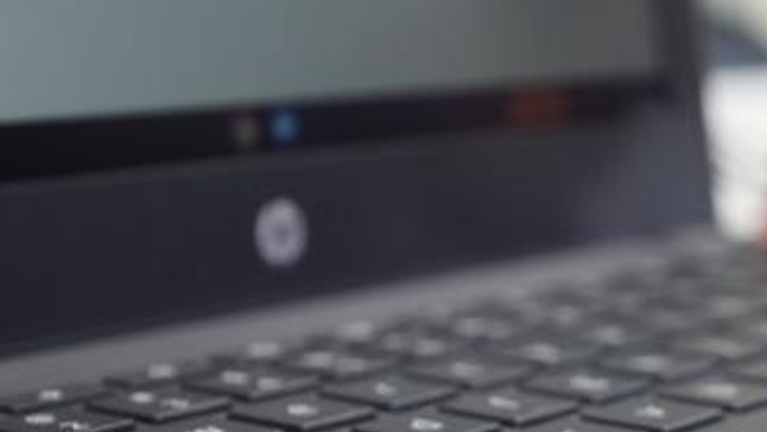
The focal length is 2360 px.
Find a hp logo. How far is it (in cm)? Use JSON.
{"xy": [281, 233], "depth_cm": 39.7}
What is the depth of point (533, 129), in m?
0.459
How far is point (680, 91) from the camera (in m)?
0.501
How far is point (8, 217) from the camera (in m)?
0.351
